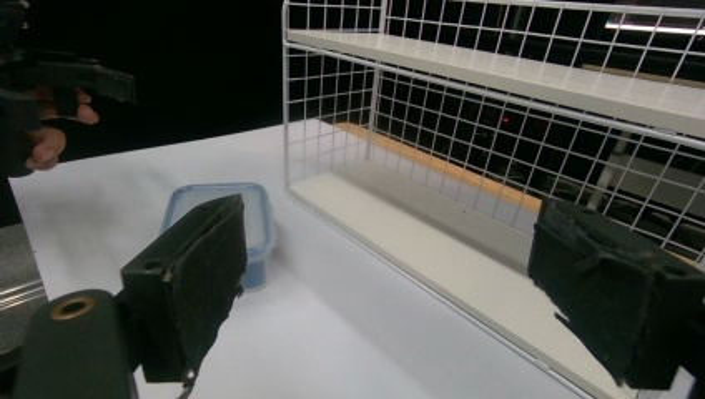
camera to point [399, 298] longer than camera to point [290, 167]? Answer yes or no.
no
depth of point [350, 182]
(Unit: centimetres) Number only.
49.6
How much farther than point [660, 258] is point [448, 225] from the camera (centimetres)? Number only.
35.5
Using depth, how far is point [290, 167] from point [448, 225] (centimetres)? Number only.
25.9
